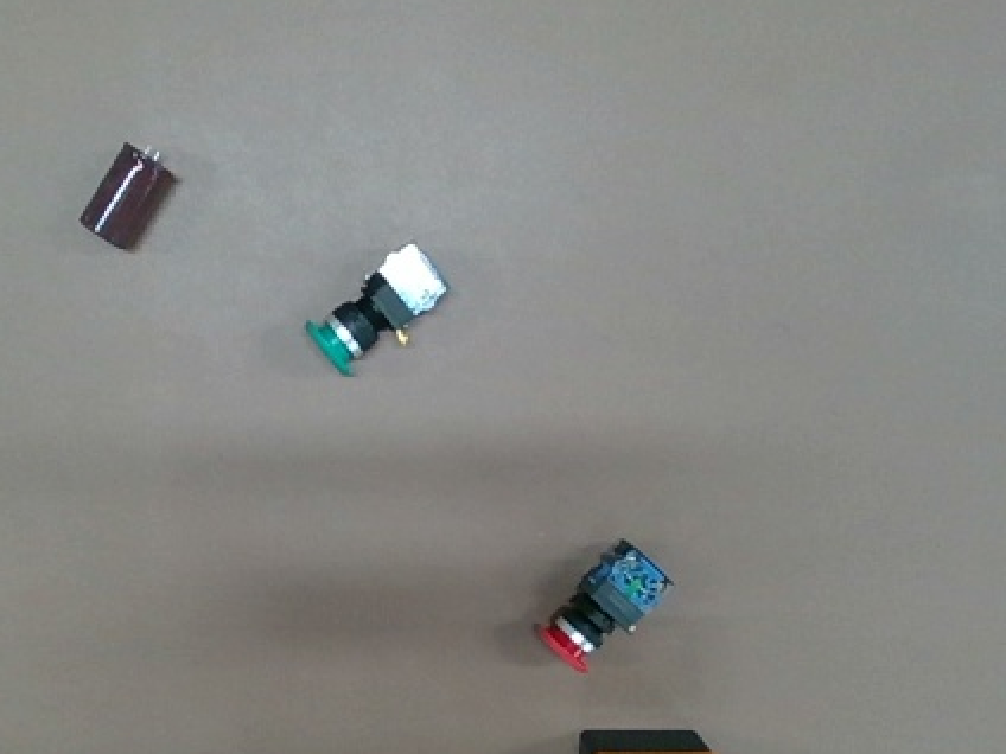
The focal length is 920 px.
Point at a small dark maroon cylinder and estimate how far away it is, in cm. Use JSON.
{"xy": [131, 193], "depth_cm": 49.7}
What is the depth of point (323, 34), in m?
0.50
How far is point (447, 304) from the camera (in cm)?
53.2
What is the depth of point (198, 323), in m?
0.53
